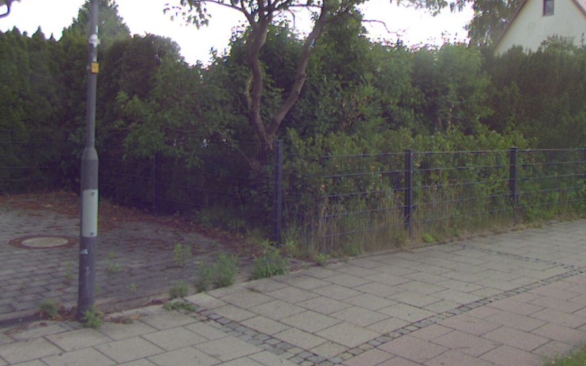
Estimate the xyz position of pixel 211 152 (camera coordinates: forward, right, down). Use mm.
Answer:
(8930, -1134, -408)

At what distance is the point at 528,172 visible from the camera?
10.4 metres

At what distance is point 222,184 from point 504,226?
4054 millimetres

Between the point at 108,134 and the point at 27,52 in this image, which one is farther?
the point at 27,52

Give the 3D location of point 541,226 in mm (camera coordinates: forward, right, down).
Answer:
(9400, 3449, 575)

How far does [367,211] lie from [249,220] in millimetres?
1482

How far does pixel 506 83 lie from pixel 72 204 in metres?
7.94

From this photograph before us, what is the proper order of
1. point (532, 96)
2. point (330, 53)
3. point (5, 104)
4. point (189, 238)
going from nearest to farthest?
point (189, 238) < point (330, 53) < point (5, 104) < point (532, 96)

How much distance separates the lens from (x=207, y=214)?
27.7 feet

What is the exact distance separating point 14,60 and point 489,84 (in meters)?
8.49

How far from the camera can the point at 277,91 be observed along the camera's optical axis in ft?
31.8

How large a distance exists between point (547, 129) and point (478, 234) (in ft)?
12.6

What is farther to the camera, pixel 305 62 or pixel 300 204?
pixel 305 62

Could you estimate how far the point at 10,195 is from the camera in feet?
33.9

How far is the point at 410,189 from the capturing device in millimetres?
8512

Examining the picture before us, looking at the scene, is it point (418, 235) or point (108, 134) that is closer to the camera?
point (418, 235)

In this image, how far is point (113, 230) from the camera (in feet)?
25.2

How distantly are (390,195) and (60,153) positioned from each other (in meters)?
6.13

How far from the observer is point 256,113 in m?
8.55

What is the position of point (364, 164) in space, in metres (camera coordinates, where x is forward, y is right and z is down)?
(7.93, 0.86, -0.22)

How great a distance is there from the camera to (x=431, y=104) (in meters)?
10.9

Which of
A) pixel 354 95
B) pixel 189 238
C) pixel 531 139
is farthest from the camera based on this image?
pixel 531 139

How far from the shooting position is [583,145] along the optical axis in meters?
11.8
